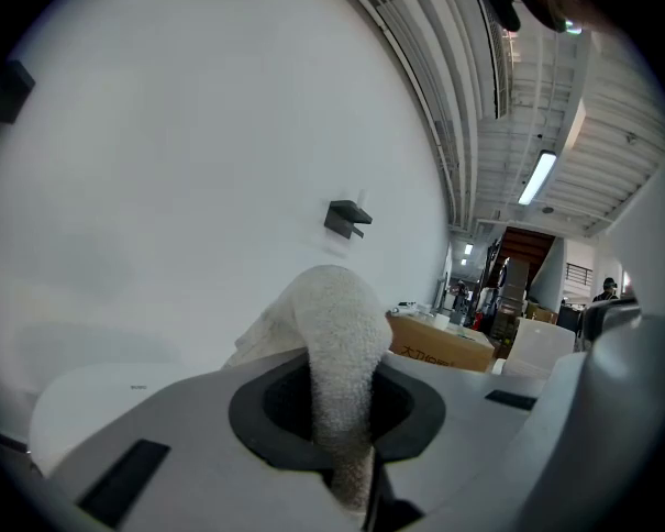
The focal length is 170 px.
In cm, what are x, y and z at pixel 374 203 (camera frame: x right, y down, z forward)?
(23.6, -35.2, 88.8)

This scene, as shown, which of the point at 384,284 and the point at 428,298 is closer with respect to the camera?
the point at 384,284

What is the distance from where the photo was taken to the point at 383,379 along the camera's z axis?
7.0cm

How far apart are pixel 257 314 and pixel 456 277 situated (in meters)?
6.791

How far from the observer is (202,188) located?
32.6cm

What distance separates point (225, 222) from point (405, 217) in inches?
50.31

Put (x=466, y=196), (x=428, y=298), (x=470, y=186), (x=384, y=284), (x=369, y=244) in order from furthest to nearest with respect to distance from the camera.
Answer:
1. (x=428, y=298)
2. (x=466, y=196)
3. (x=470, y=186)
4. (x=384, y=284)
5. (x=369, y=244)

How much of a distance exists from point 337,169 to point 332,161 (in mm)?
45

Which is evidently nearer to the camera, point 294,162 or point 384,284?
point 294,162

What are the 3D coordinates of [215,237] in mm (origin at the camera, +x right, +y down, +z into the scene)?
(-307, -74, 379)

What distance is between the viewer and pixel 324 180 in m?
0.602

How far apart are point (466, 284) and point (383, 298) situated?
230.29 inches

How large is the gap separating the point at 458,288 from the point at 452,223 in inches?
118.53

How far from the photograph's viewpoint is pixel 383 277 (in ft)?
3.798

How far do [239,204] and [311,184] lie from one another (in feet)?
0.897

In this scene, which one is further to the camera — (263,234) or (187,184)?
(263,234)

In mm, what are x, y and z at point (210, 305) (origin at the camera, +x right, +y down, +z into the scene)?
(-343, 110, 396)

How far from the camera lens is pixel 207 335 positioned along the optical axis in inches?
15.61

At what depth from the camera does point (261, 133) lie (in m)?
0.387

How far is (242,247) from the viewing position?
439 millimetres

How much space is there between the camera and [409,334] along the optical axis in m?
1.148

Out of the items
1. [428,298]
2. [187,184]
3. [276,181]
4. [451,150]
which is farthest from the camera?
[428,298]

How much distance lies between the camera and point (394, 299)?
1.439m
